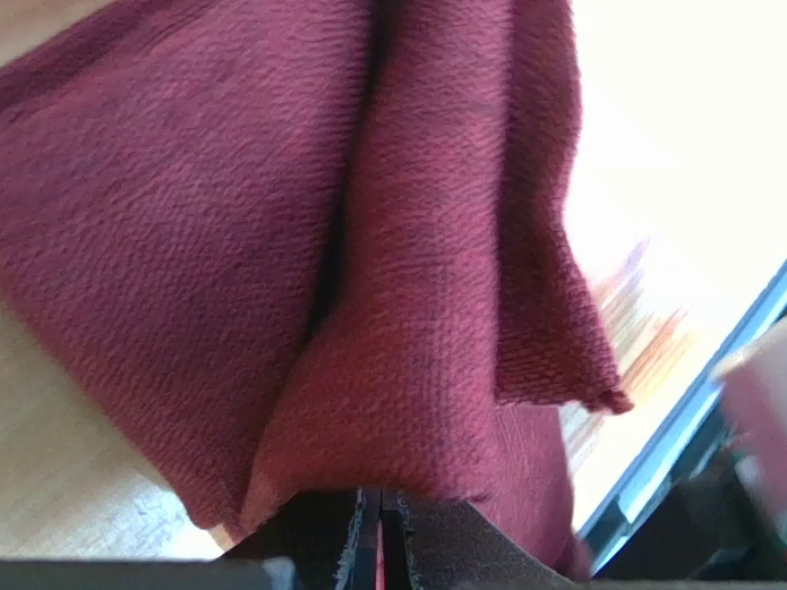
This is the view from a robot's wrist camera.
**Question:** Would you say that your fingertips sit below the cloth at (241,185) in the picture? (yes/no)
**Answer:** Yes

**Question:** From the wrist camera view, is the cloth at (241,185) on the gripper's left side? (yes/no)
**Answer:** Yes

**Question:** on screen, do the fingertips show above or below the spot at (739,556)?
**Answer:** Above

